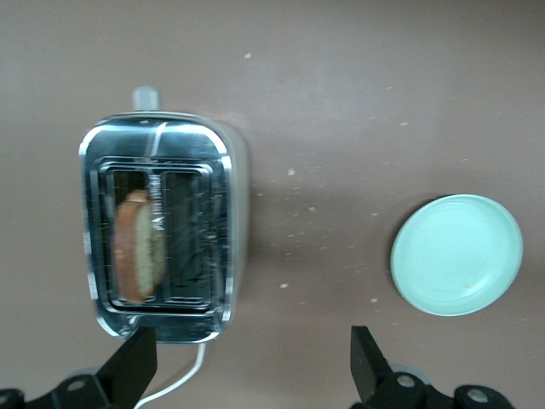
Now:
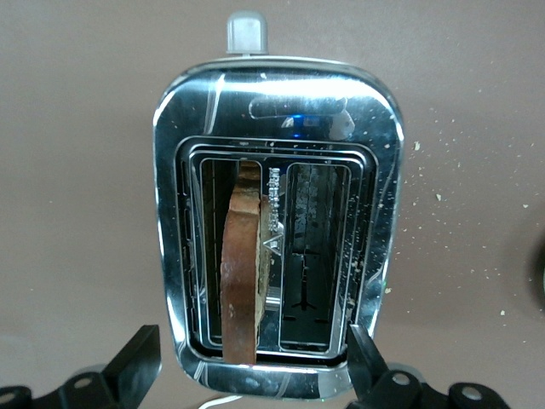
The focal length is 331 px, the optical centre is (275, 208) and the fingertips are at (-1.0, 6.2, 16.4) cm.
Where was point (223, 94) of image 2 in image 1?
[123, 132]
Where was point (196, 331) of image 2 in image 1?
[109, 291]
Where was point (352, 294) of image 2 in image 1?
[213, 258]
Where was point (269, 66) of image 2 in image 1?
[149, 116]
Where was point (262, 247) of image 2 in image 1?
[150, 226]
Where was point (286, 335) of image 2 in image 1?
[176, 294]
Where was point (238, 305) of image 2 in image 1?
[128, 257]
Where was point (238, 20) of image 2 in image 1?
[140, 91]
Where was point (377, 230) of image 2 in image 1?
[220, 211]
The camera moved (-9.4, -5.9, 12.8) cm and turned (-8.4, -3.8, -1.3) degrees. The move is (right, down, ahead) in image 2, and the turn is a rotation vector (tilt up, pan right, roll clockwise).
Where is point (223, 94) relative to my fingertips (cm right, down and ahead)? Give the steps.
Match in image 1: (123, 132)
Lens distortion: small
Without the rotation = (123, 132) rotated by (8.4, 3.8, 1.3) degrees = (145, 78)
Shift in x = 145 - 223 = -78 px
Pixels from centre = 145 - 275 = -130 px
Depth = (focal length * move right - pixels from centre * move ahead) / shift = (331 * (-9.4) - (-130) * 12.8) / (-78) = (-3111.4 - (-1664)) / (-78) = -1447.4 / (-78) = 18.6 cm
Right of the camera = (x - centre x) * depth / focal length = (223 - 275) * 18.6 / 331 = -2.9 cm
Down from the camera = (y - centre y) * depth / focal length = (94 - 208) * 18.6 / 331 = -6.4 cm
From the fingertips = (right, down, depth) - fingertips = (-2.9, -6.4, 18.6) - (-1.0, 6.2, 16.4) = (-1.9, -12.6, 2.2) cm
Between the fingers? no
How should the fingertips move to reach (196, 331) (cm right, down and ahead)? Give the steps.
Match in image 1: (109, 291)
Lens distortion: small
Without the rotation = (109, 291) rotated by (8.4, 3.8, 1.3) degrees = (138, 236)
Shift in y = 236 - 331 = -95 px
Pixels from centre = 236 - 208 = 28 px
Depth = (focal length * move down - pixels from centre * move ahead) / shift = (331 * (-5.9) - 28 * 12.8) / (-95) = (-1952.9 - 358.4) / (-95) = -2311.3 / (-95) = 24.3 cm
Right of the camera = (x - centre x) * depth / focal length = (196 - 275) * 24.3 / 331 = -5.8 cm
Down from the camera = (y - centre y) * depth / focal length = (331 - 208) * 24.3 / 331 = 9.0 cm
From the fingertips = (right, down, depth) - fingertips = (-5.8, 9.0, 24.3) - (-1.0, 6.2, 16.4) = (-4.8, 2.8, 7.9) cm
Between the fingers? no
